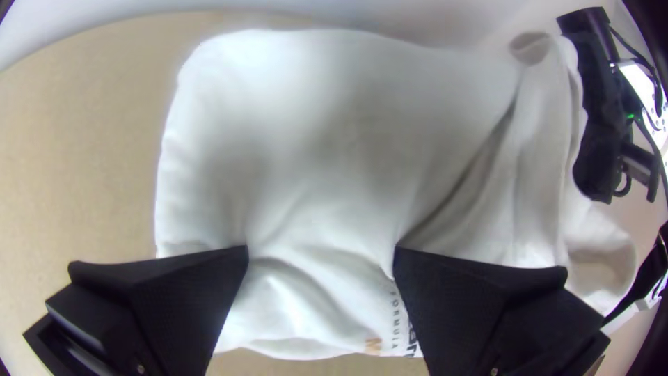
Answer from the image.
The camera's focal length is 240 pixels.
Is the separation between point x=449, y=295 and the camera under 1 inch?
Nope.

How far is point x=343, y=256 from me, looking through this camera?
It's about 4.4 inches away.

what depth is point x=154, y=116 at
5.5 inches or so.

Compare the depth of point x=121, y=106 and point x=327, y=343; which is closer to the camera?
Point x=327, y=343 is closer to the camera.

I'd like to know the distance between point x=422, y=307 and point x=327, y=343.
Estimated: 2.2 inches.

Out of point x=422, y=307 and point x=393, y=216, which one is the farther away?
Point x=393, y=216, by depth.

